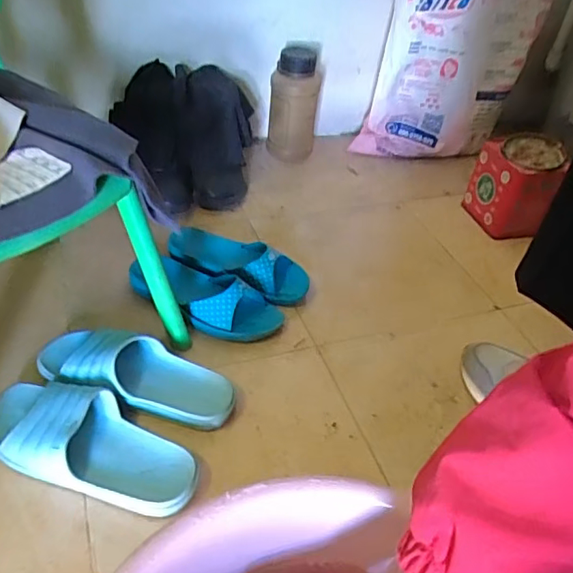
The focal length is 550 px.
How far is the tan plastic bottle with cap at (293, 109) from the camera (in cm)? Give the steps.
Opposite edges: (298, 43), (290, 162)
Physical span across the view ≈ 22.4 cm
Span in pixels = √((298 - 290)² + (162 - 43)²) = 119 px
Distance = focal length × physical span / span in pixels = 550 × 22.4 / 119 = 103.5 cm
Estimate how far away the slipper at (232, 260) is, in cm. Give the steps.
Opposite edges: (172, 232), (308, 292)
Physical span across the view ≈ 21.5 cm
Span in pixels = √((308 - 172)² + (292 - 232)²) = 149 px
Distance = focal length × physical span / span in pixels = 550 × 21.5 / 149 = 79.4 cm
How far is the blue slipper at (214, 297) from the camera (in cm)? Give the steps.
Opposite edges: (133, 261), (275, 333)
Physical span across the view ≈ 21.5 cm
Span in pixels = √((275 - 133)² + (333 - 261)²) = 159 px
Distance = focal length × physical span / span in pixels = 550 × 21.5 / 159 = 74.4 cm
